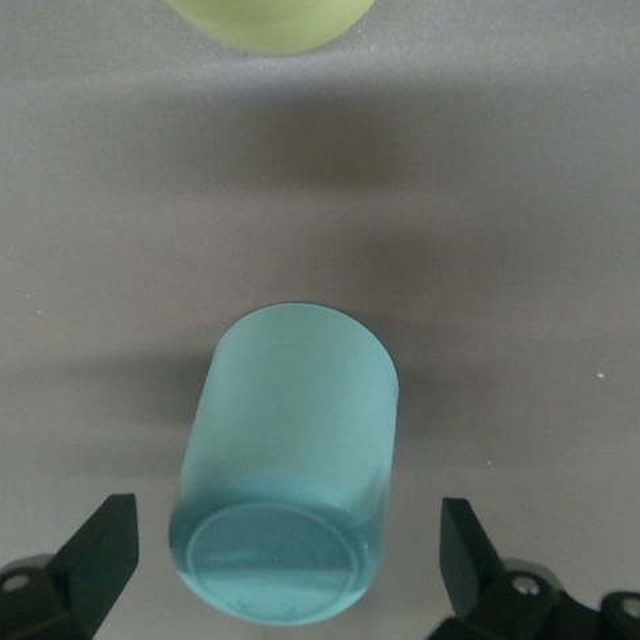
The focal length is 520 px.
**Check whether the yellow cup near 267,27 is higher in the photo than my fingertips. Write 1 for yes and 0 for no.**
1

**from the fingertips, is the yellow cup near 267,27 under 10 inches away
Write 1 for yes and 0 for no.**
1

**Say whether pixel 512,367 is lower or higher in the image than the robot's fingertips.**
higher

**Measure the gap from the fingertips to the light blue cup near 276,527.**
4 centimetres

